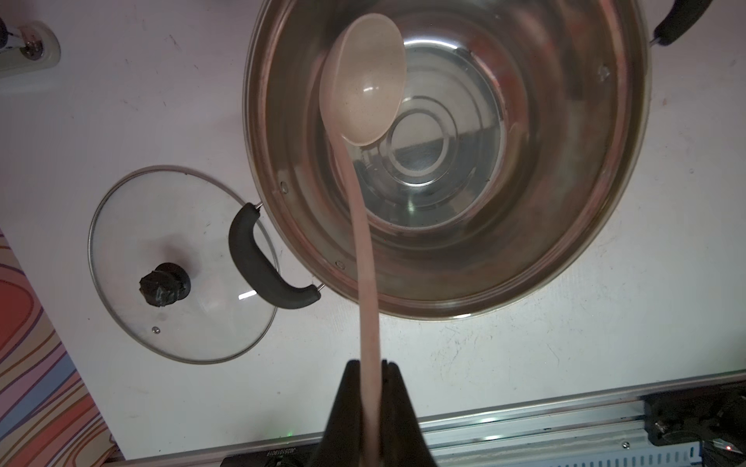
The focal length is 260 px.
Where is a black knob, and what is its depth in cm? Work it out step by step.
Position in the image: (167, 284)
Edge pixels: (155, 269), (175, 301)
Size in pixels = sqrt((175 - 155)^2 + (301 - 269)^2) = 38 px
Physical size ≈ 4.0 cm
Distance from the camera = focal length * physical size / size in pixels = 260 * 4.0 / 38 = 27.4 cm
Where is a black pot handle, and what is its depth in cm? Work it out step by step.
Position in the image: (288, 297)
Edge pixels: (235, 216), (297, 308)
Size in pixels = sqrt((297 - 235)^2 + (308 - 216)^2) = 111 px
Physical size ≈ 7.9 cm
Distance from the camera = focal length * physical size / size in pixels = 260 * 7.9 / 111 = 18.5 cm
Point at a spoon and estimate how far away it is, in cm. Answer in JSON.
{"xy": [363, 75], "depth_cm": 21.7}
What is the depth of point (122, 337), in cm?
36.6
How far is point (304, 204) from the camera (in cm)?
22.4
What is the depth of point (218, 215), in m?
0.316
